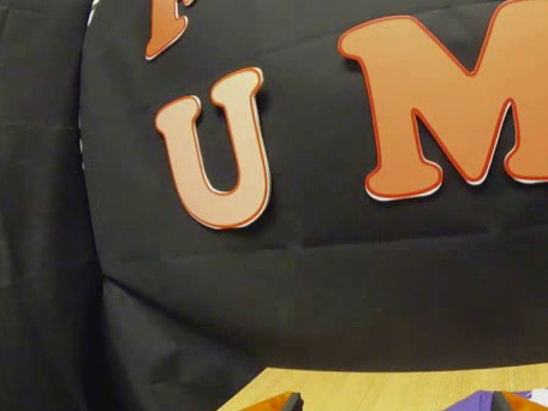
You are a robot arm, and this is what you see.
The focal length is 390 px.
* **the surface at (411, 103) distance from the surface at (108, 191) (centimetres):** 82.8
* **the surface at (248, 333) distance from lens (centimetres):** 86.9
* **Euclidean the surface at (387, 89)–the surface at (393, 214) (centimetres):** 23.5
